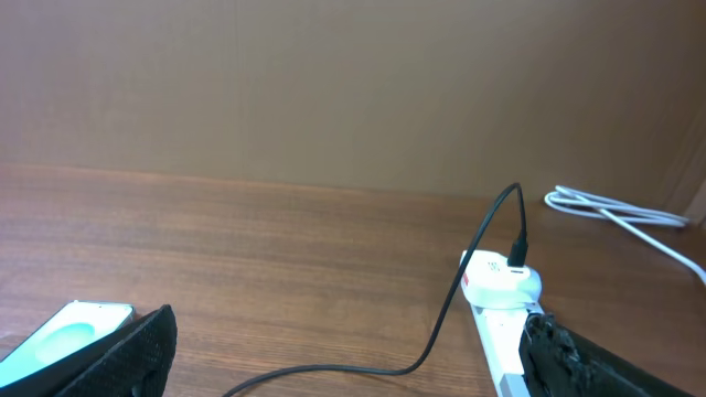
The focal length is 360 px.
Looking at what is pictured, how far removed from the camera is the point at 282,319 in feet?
1.141

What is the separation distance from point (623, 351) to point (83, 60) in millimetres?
823

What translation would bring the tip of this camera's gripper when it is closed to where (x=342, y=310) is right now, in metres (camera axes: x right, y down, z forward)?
(-0.007, 0.080, 0.269)

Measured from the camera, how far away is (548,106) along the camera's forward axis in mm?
571

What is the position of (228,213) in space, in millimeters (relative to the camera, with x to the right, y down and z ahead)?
(-181, 24, 537)

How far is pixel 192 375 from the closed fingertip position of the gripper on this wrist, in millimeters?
254

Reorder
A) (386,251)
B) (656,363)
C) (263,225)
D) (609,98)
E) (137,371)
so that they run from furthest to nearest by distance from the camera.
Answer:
(609,98) > (263,225) > (386,251) > (656,363) > (137,371)

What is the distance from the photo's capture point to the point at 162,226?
1.617ft

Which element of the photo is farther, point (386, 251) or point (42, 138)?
point (42, 138)

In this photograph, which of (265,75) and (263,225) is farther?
(265,75)

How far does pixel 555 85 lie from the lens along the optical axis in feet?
1.823

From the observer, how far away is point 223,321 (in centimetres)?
34.1

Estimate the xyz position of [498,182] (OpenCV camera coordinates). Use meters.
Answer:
(0.263, -0.026, 0.632)

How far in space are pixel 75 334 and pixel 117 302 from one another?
0.051m

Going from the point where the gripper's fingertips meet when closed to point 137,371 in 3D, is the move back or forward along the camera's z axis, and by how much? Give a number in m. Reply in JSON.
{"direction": "back", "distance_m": 0.017}

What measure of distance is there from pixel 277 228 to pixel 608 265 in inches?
17.56

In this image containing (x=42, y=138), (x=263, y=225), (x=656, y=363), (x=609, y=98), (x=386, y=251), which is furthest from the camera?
(x=42, y=138)

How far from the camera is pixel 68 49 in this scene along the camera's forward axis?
572mm

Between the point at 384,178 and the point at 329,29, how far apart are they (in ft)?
0.850

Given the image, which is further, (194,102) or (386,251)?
(194,102)

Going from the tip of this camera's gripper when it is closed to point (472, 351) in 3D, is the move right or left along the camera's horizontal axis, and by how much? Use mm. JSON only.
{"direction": "right", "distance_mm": 113}

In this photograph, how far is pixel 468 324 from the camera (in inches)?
13.99

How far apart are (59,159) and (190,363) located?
58.3 cm

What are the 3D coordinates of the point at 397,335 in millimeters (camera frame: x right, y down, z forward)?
(45, 131, 337)

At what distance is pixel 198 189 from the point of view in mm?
608

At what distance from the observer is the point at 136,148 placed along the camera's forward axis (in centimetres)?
64.1

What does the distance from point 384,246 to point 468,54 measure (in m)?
0.320
